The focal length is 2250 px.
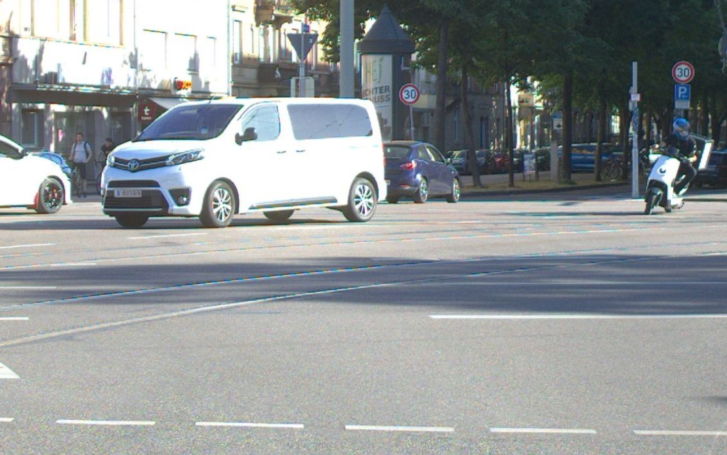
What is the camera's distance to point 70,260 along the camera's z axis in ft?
77.7

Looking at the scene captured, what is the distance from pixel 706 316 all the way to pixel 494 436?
6.81m

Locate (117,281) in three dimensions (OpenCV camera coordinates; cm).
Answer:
(-222, 49, 2035)

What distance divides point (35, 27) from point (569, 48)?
18.7 m

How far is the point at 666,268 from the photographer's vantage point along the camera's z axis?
74.0 ft

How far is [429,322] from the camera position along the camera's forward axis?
16.7 m

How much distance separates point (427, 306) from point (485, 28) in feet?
185

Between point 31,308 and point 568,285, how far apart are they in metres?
5.10

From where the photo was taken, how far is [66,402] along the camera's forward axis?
38.4 ft

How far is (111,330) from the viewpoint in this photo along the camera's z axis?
15843mm

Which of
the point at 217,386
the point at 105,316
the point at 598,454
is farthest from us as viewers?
the point at 105,316

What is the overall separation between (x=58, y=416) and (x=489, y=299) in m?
8.09

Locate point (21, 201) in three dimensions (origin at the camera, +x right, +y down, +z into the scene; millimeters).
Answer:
(-5780, -434, 37926)

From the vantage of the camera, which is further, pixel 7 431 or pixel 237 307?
pixel 237 307

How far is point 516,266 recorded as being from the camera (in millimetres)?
22931

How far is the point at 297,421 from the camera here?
11.2 metres

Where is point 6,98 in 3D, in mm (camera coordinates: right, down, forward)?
(-11982, -4275, 75156)

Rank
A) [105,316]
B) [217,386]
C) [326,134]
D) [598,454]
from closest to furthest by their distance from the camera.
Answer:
[598,454] → [217,386] → [105,316] → [326,134]

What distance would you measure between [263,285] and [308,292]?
926 millimetres

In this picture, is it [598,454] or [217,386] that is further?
[217,386]

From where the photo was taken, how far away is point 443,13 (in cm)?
7037

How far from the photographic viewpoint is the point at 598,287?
2009 centimetres

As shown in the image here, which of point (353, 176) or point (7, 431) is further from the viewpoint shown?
point (353, 176)
